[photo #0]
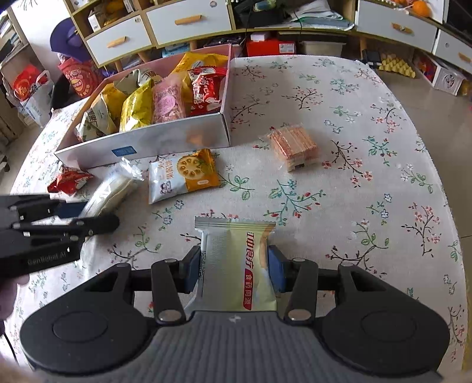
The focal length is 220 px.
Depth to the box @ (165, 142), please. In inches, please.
9in
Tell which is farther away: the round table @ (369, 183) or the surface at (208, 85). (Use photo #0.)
the surface at (208, 85)
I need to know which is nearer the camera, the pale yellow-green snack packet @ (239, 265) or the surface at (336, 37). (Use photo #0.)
the pale yellow-green snack packet @ (239, 265)
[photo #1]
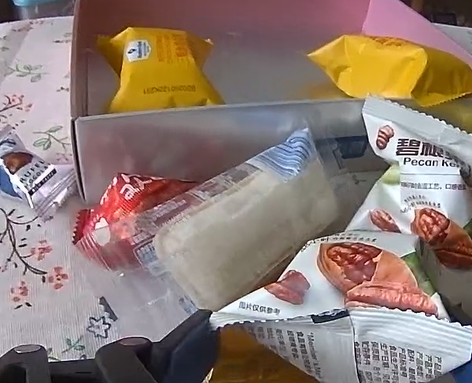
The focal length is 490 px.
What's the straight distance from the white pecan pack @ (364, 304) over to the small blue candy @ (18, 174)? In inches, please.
6in
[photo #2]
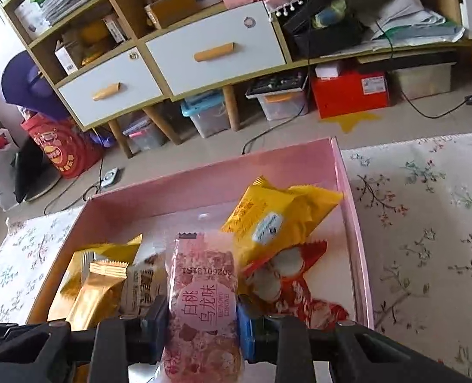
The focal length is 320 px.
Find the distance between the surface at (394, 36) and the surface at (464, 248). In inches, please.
30in
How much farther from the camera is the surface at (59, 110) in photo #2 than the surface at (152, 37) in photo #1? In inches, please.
33in
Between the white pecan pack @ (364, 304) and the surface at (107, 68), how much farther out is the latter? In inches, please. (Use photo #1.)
7in
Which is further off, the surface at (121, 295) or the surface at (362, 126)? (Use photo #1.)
the surface at (362, 126)
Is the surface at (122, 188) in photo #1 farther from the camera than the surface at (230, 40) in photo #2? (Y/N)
N
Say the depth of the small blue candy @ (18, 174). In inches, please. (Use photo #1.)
8in
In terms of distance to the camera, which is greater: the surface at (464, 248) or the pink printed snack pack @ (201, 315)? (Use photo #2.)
the surface at (464, 248)
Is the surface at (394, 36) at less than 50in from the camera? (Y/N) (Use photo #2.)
Y
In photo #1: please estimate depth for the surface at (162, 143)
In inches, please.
8in
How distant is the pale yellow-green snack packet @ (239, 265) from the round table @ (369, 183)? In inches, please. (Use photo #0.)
6in
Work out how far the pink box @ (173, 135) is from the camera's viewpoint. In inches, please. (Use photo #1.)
8in
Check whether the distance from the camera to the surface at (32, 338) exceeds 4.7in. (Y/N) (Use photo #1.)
Y
